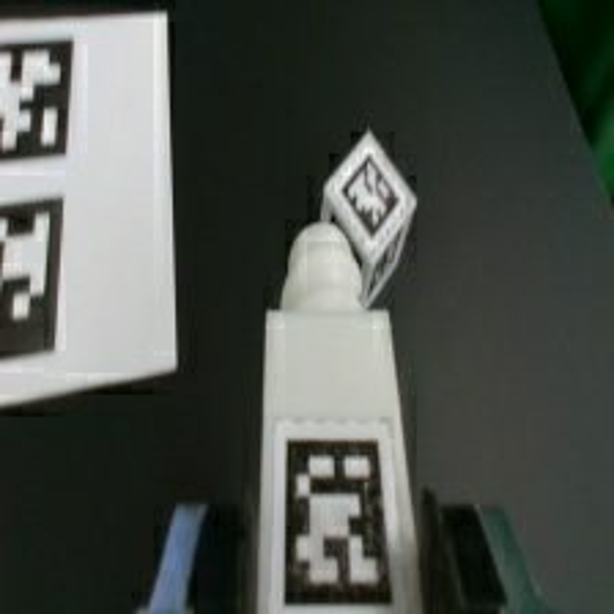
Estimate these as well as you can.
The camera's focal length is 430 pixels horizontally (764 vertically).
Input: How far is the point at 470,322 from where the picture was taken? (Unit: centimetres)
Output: 21.4 centimetres
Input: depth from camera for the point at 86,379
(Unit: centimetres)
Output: 18.3 centimetres
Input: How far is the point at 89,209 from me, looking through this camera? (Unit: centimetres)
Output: 20.5 centimetres
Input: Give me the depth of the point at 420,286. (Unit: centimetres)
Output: 21.6 centimetres
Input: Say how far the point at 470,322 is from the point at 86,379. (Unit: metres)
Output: 0.176 metres
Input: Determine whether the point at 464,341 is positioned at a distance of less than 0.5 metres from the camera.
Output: Yes
